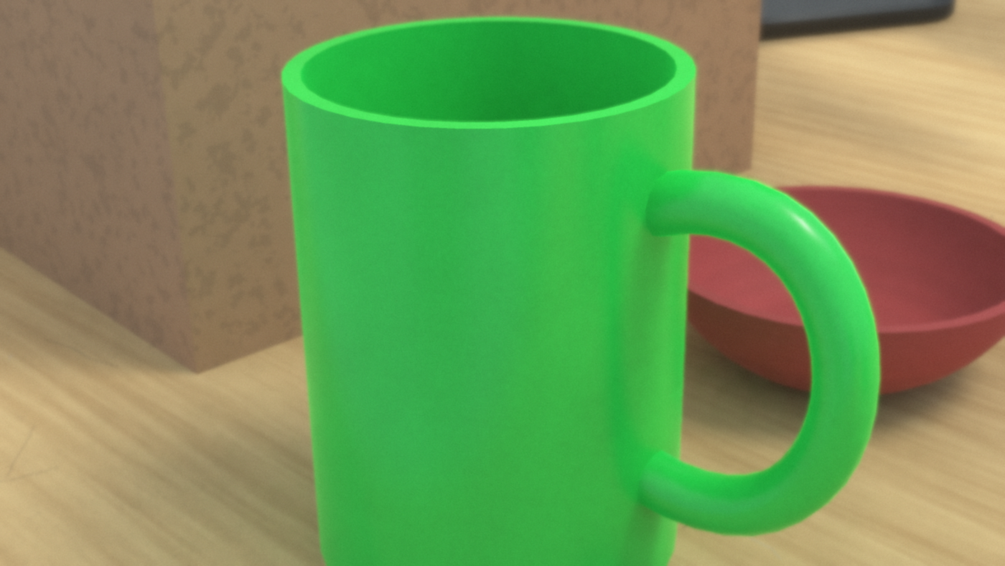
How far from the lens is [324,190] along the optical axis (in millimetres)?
213

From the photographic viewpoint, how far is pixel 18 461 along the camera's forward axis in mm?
288

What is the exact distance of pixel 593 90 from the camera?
0.255 m

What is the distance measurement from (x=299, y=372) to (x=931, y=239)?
0.505ft

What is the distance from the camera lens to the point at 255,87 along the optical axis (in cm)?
30.9

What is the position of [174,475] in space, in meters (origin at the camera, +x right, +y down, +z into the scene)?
(-0.066, 0.039, 0.281)

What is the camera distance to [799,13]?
0.589 meters

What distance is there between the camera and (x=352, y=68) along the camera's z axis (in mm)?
247

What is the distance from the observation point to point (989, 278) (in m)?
0.321

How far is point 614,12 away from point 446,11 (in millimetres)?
60

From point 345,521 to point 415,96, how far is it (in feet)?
0.256

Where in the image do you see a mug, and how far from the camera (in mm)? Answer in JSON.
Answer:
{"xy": [535, 299], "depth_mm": 209}

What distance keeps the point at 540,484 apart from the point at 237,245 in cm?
12.3

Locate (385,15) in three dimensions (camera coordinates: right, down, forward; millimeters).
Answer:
(-27, -62, 327)

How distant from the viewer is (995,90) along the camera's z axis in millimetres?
516

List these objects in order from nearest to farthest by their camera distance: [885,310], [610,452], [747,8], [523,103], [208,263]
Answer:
[610,452], [523,103], [208,263], [885,310], [747,8]

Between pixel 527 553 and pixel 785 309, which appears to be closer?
pixel 527 553
